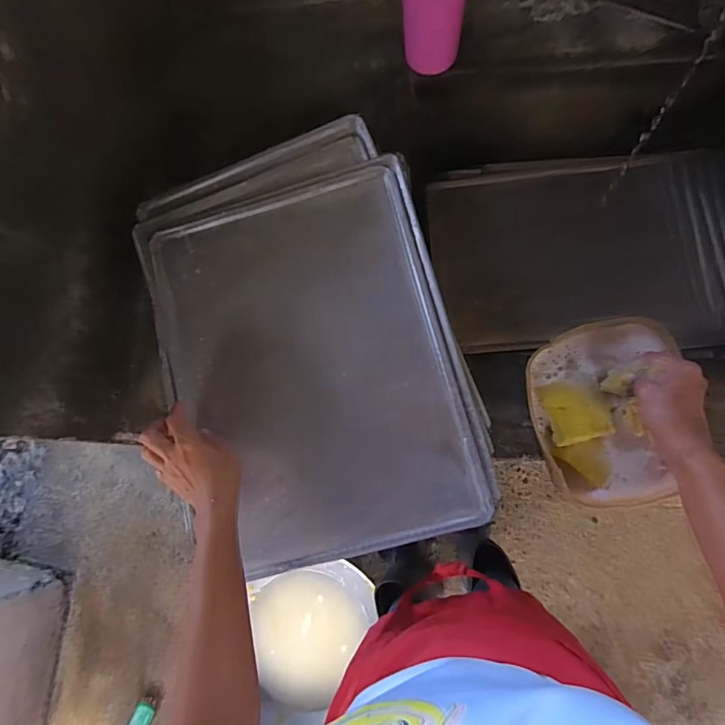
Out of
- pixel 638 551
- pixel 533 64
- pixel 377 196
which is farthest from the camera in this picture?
pixel 638 551

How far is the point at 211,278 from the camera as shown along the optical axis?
0.58 metres

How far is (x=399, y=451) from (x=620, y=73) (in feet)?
2.01

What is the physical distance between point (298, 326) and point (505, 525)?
90.8cm

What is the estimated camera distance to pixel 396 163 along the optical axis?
1.874ft

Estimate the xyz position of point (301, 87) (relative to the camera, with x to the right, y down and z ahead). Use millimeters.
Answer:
(-91, -408, 693)

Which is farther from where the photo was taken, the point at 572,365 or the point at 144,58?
the point at 144,58

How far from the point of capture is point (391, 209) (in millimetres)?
564

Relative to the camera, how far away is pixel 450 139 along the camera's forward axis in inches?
28.98

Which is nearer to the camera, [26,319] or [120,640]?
[26,319]

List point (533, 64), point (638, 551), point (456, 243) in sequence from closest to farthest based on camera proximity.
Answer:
point (533, 64) → point (456, 243) → point (638, 551)

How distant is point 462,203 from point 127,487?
4.123ft

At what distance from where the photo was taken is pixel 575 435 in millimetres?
498

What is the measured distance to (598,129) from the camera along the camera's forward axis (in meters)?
0.73

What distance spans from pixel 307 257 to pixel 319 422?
0.693 feet

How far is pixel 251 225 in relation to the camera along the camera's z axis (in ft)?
1.93

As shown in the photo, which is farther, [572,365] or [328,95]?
[328,95]

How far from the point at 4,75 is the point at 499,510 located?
1239 millimetres

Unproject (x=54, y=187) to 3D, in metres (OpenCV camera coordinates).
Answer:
(-0.343, -0.193, 0.510)

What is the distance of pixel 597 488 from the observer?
495 mm

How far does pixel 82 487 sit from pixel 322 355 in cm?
123.4

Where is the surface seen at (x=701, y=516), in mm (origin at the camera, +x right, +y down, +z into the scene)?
(303, 138, 383)

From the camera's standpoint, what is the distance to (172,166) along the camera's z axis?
654 mm
